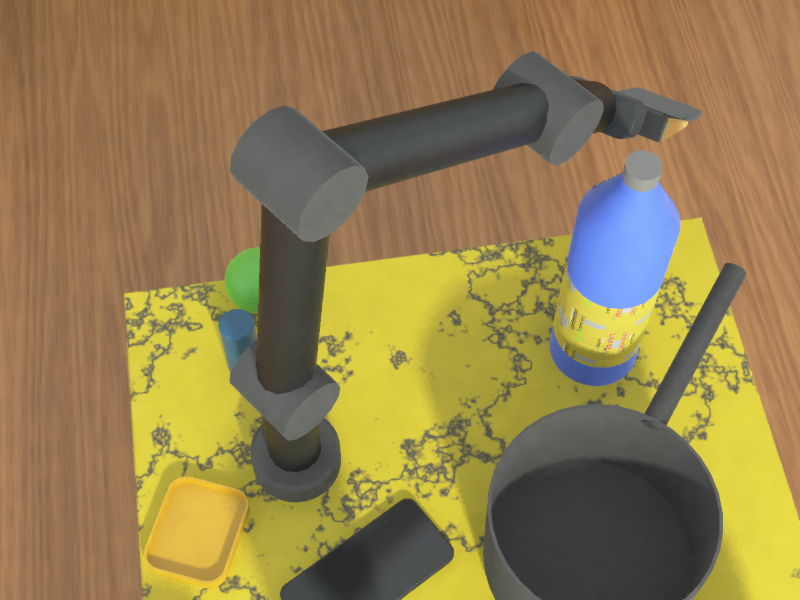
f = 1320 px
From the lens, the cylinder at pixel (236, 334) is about 124 centimetres away.
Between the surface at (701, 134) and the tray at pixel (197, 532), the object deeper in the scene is the surface at (701, 134).
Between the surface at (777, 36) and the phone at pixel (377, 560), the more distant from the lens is the surface at (777, 36).
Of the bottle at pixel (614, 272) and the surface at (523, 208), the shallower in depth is the bottle at pixel (614, 272).
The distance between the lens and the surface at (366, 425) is 129 centimetres.
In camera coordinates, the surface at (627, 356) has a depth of 127 centimetres.
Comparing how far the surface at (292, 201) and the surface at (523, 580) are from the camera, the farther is the surface at (523, 580).
